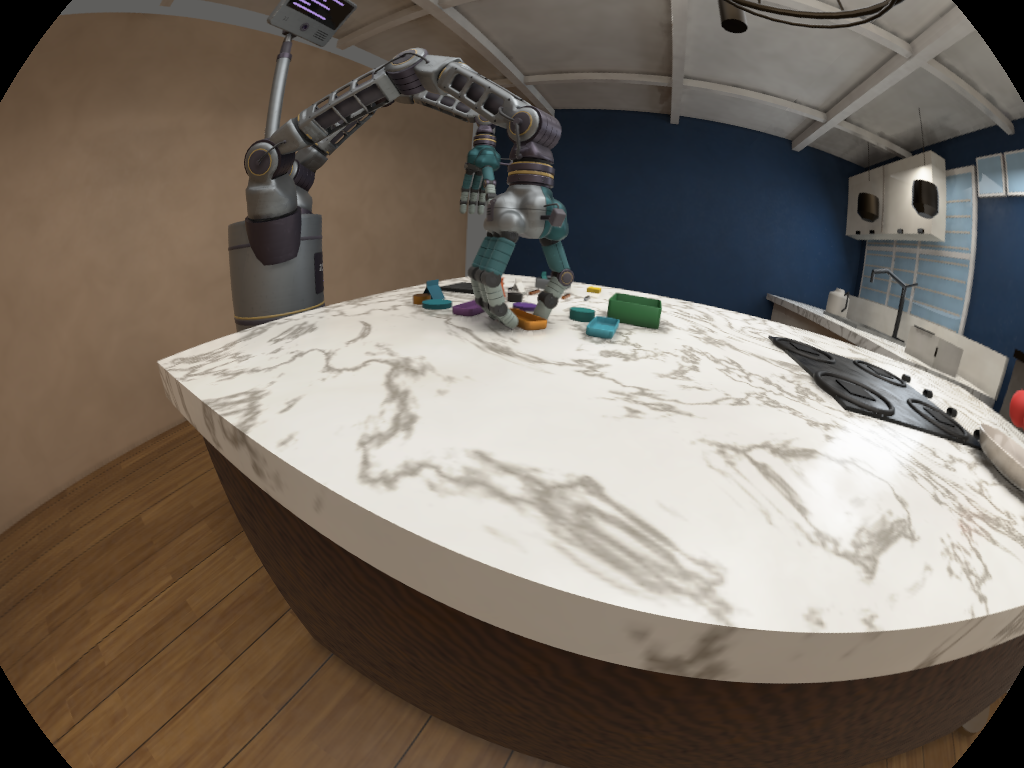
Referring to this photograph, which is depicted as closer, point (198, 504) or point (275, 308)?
point (275, 308)

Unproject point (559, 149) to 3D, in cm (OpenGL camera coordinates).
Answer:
(61.3, 302.6, -382.3)

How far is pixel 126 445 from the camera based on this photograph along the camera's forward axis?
1304 millimetres

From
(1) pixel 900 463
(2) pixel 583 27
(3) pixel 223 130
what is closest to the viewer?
(1) pixel 900 463

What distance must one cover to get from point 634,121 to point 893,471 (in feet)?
15.367

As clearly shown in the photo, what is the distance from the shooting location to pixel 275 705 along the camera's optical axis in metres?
0.532

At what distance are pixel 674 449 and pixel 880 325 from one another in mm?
4178

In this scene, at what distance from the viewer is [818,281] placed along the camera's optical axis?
3077 millimetres

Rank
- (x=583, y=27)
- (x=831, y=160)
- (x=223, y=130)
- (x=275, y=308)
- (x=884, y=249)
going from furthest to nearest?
(x=831, y=160) → (x=884, y=249) → (x=583, y=27) → (x=223, y=130) → (x=275, y=308)

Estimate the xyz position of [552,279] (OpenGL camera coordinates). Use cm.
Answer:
(7.8, 20.1, -65.4)

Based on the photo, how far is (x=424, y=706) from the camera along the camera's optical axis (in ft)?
1.971

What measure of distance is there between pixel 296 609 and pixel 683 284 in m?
4.552

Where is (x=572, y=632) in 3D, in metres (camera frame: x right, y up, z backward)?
(0.036, -0.148, -0.171)

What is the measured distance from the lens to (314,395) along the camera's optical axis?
0.342m

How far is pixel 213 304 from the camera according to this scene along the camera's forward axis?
1861 millimetres

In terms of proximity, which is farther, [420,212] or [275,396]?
[420,212]

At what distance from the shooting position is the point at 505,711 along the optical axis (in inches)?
15.39

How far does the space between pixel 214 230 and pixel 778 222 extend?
5567 millimetres

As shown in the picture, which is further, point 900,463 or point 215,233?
point 215,233

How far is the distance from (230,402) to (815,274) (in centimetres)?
511.2

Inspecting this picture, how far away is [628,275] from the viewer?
13.487 feet

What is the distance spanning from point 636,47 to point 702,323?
9.380ft

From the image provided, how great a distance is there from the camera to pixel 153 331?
1440mm
